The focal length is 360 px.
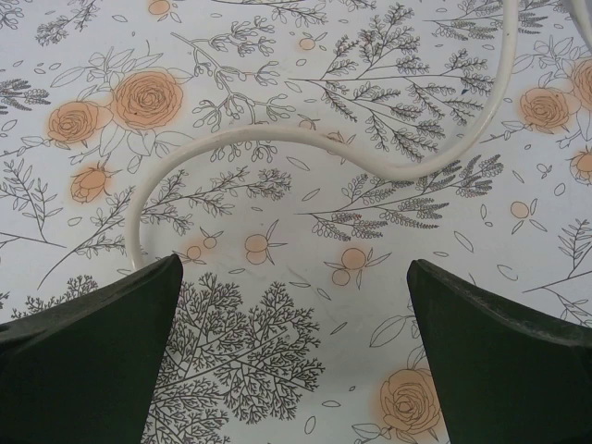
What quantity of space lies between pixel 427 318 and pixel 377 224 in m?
0.06

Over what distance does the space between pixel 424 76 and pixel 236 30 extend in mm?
114

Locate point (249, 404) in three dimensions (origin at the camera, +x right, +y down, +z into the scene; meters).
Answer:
(-0.021, 0.080, 0.157)

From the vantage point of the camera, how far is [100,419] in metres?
0.09

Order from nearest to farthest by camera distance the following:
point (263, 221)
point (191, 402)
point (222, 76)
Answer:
point (191, 402) < point (263, 221) < point (222, 76)

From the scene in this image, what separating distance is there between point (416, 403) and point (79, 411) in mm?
132

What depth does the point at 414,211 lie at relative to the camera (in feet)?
0.60

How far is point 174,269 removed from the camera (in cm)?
14.2

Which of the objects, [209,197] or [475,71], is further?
[475,71]

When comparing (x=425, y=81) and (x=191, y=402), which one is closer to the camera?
(x=191, y=402)

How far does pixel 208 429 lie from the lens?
0.15m

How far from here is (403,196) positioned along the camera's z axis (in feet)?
0.61

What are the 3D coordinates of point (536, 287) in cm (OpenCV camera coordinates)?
(11.5, 3.2, 17.3)

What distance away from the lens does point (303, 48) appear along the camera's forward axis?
0.21m

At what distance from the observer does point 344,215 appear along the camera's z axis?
18.3cm

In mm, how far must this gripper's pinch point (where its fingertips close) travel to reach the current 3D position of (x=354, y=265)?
39

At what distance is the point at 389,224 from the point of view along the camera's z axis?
18.2cm

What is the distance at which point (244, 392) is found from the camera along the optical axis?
15.8cm

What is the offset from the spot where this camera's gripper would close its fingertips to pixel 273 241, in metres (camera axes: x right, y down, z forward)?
(-0.010, -0.009, 0.029)

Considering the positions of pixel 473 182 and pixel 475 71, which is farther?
pixel 475 71

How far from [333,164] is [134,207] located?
0.340 ft

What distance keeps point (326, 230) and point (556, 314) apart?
115 mm

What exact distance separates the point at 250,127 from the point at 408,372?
5.65 inches

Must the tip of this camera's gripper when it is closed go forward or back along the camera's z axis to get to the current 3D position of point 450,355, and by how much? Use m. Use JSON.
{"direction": "back", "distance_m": 0.041}

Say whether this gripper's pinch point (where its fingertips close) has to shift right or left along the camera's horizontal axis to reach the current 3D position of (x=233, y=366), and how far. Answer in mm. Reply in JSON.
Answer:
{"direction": "left", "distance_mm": 27}

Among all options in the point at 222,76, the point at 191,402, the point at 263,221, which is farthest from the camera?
the point at 222,76

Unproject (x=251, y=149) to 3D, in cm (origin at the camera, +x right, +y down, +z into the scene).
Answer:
(-2.5, -3.8, 19.3)
